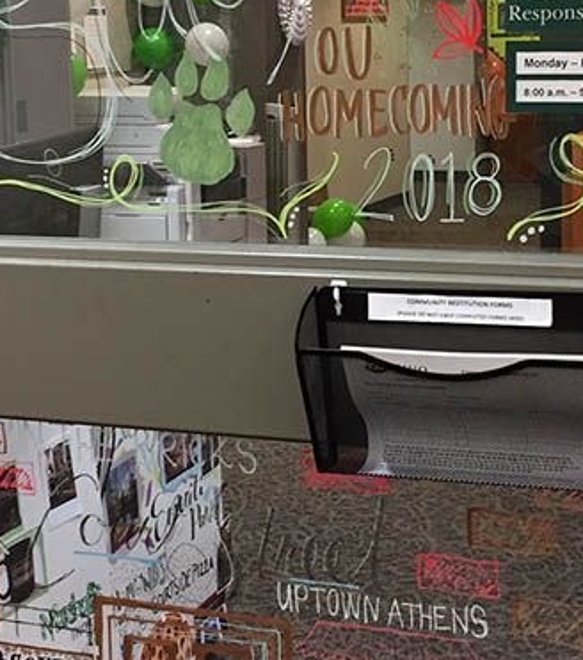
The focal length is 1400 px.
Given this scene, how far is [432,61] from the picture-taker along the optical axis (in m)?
1.57

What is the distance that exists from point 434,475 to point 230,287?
33 centimetres

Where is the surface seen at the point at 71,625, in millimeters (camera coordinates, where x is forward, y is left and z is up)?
(1910, 293, -393)

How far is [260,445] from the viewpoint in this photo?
67.9 inches

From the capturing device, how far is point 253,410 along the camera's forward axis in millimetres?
1681

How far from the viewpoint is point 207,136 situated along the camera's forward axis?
1693 millimetres

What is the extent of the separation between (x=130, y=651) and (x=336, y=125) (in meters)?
0.76

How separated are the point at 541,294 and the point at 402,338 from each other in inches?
6.5

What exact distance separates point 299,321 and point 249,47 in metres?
0.33

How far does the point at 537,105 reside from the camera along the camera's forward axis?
1.54 meters

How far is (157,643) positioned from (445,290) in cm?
64

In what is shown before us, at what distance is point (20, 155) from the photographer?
1.78 m

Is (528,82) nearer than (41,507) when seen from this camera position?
Yes

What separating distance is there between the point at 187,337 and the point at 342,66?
0.37m

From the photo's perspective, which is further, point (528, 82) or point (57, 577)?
point (57, 577)

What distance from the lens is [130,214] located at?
1.75 m

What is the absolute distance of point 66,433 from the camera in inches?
72.4

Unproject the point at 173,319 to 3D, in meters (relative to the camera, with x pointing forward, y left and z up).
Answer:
(1.70, 0.14, 0.01)

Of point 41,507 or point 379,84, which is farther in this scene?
point 41,507

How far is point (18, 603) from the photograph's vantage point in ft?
6.35

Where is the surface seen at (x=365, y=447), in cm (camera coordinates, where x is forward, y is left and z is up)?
(163, -9, -14)
